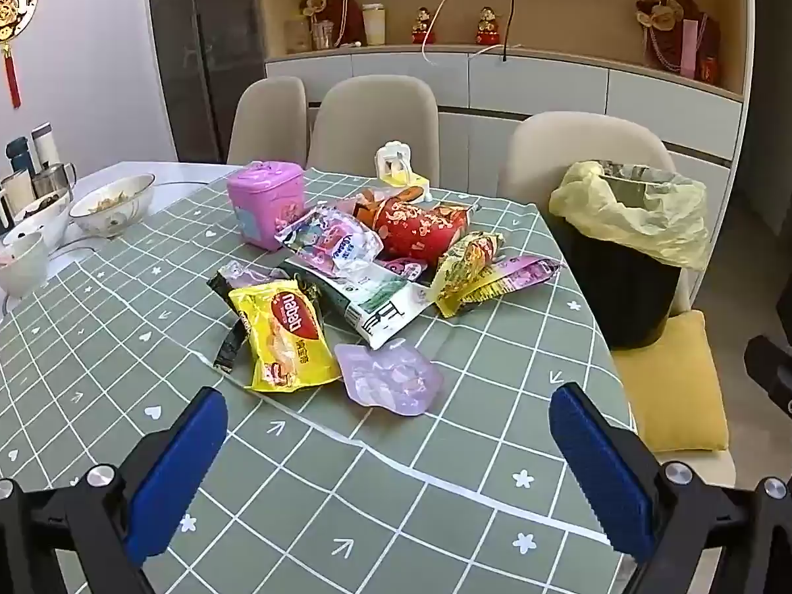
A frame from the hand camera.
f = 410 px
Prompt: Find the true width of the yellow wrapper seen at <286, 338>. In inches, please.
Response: Looks like 2.4 inches.

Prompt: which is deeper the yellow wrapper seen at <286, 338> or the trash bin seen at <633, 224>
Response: Probably the trash bin.

